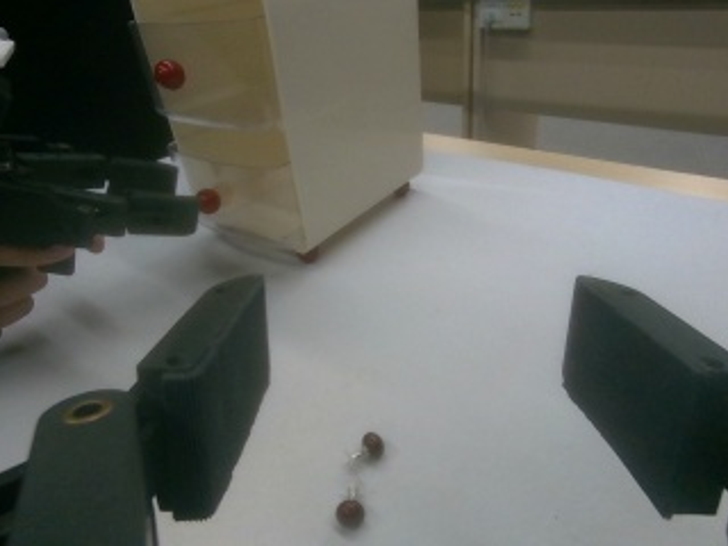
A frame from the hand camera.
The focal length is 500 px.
The spot at (679, 296) appears at a camera distance of eleven inches.
The spot at (194, 280) appears at a camera distance of fourteen inches.
The spot at (349, 287) appears at a camera distance of thirteen inches.
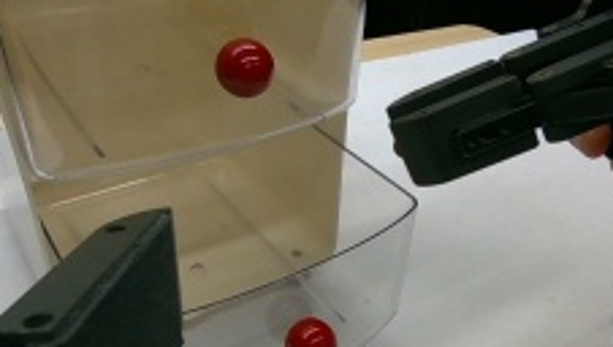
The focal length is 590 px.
The spot at (337, 264) appears at a camera distance of eight inches.
The spot at (147, 90) appears at a camera distance of seven inches.
The spot at (416, 166) appears at a camera distance of seven inches.
